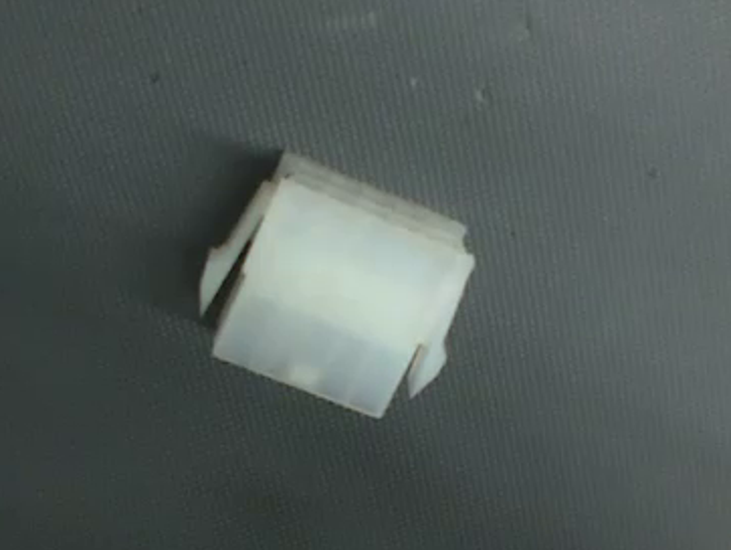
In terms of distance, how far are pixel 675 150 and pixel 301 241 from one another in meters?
0.048

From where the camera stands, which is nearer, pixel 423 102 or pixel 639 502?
pixel 423 102

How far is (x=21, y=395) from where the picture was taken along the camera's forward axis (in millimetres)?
159

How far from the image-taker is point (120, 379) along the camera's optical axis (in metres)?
0.159

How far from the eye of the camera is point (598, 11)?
0.476 feet

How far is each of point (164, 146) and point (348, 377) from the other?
0.117 ft

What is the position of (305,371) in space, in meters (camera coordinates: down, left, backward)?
(0.012, 0.007, -0.147)

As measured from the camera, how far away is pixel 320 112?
0.147 meters

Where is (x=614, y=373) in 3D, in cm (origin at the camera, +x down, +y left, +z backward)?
(1.3, -3.3, -16.3)

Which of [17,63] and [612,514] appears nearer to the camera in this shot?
[17,63]

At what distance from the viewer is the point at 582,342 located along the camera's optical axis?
16.1 centimetres

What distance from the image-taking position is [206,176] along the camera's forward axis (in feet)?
0.491

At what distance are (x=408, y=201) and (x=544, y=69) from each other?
23 mm

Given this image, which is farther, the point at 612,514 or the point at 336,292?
the point at 612,514

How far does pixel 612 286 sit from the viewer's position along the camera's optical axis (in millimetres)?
159

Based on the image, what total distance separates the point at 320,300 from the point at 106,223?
2.9 centimetres

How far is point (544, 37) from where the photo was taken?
146 mm

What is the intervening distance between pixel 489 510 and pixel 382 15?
0.230ft

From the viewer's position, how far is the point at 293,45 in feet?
0.473

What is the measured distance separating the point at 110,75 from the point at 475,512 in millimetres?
77

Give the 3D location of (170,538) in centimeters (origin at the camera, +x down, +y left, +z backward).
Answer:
(3.6, 2.7, -16.9)
